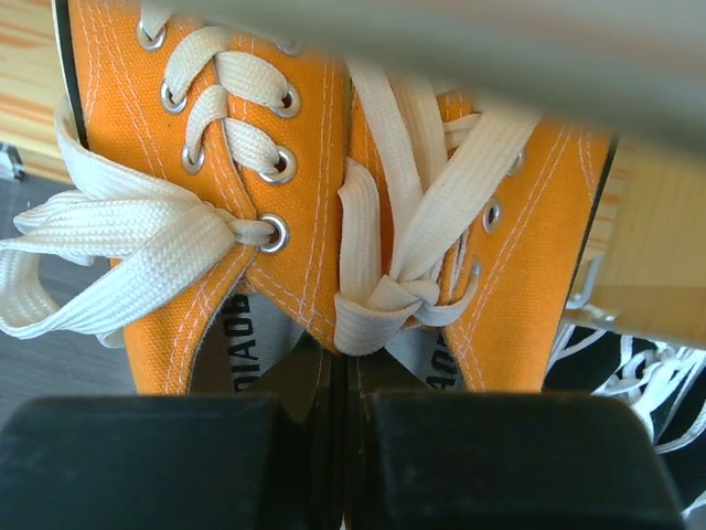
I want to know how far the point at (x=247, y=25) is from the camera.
About 105 mm.
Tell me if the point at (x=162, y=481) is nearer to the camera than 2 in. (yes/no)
yes
